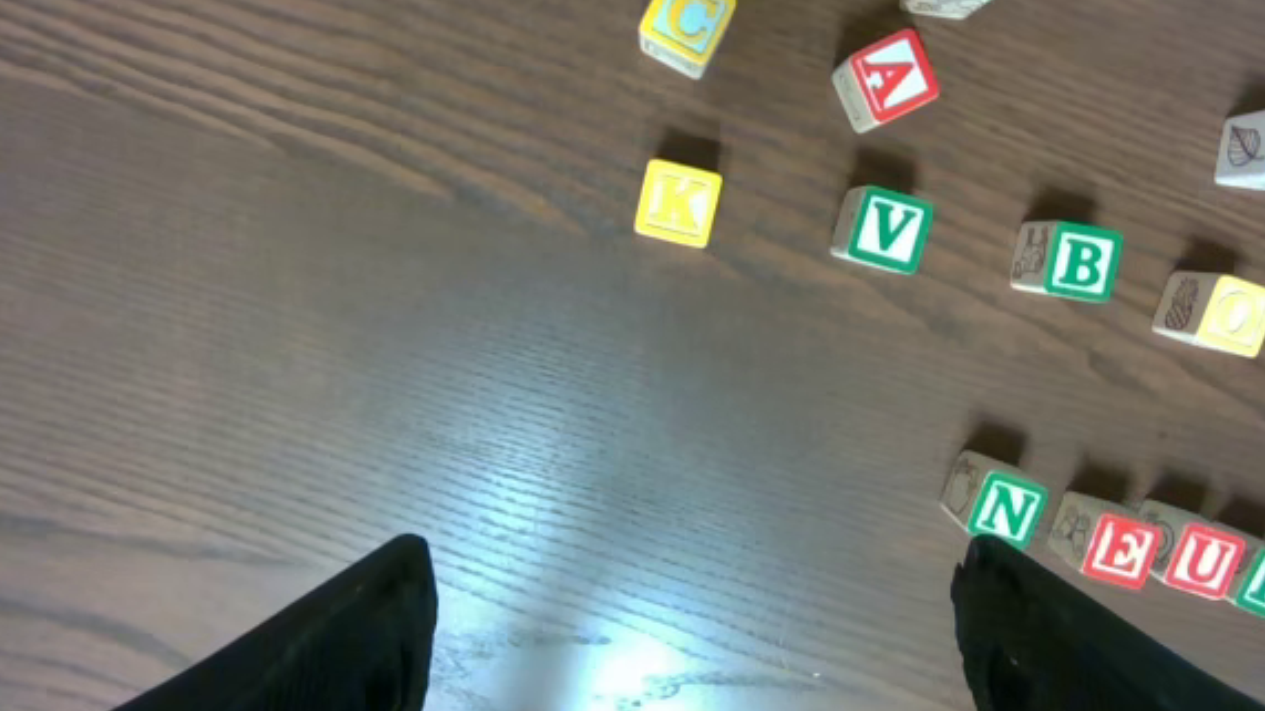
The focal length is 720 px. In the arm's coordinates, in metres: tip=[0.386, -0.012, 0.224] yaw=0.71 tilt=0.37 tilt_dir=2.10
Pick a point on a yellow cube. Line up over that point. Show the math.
Yellow cube: pixel (681, 189)
Where the gripper would land: (652, 350)
Offset right in the picture ≈ 0.011 m
Offset up in the picture ≈ 0.070 m
Picture right, in the arm's axes = (cos(yaw), sin(yaw)) = (cos(0.71), sin(0.71)) = (0.758, 0.652)
Picture up, in the arm's axes = (-sin(yaw), cos(yaw)) = (-0.652, 0.758)
Move = offset right * picture right + offset up * picture up = 0.011 * (0.758, 0.652) + 0.070 * (-0.652, 0.758) = (-0.037, 0.060) m
New position = tip + move = (0.386, -0.012) + (-0.037, 0.060) = (0.349, 0.048) m
Length of the move = sqrt((-0.037)^2 + 0.060^2) = 0.070 m
Lined up to begin with (within 0.02 m)? 0.070 >= 0.02, so no
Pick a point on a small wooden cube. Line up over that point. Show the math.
Small wooden cube: pixel (1219, 308)
Where the gripper would land: (652, 350)
Offset right in the picture ≈ 0.241 m
Offset up in the picture ≈ 0.023 m
Picture right, in the arm's axes = (cos(yaw), sin(yaw)) = (cos(0.71), sin(0.71)) = (0.758, 0.652)
Picture up, in the arm's axes = (-sin(yaw), cos(yaw)) = (-0.652, 0.758)
Move = offset right * picture right + offset up * picture up = 0.241 * (0.758, 0.652) + 0.023 * (-0.652, 0.758) = (0.168, 0.175) m
New position = tip + move = (0.386, -0.012) + (0.168, 0.175) = (0.554, 0.163) m
Length of the move = sqrt(0.168^2 + 0.175^2) = 0.243 m
Lined up to begin with (within 0.02 m)? 0.243 >= 0.02, so no
